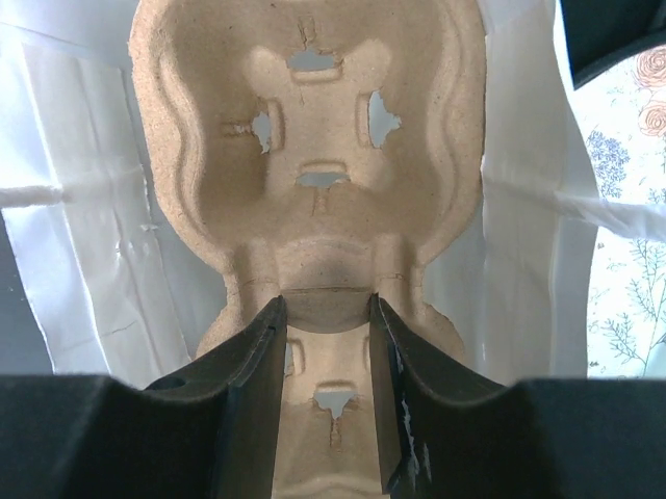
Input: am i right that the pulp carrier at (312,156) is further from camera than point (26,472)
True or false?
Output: true
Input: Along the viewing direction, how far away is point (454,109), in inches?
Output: 5.2 in
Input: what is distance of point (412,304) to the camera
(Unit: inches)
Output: 5.9 in
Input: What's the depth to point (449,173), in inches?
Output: 5.4 in
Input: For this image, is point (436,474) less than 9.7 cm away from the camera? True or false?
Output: true
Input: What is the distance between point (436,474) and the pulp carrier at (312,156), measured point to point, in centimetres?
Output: 12.6 cm
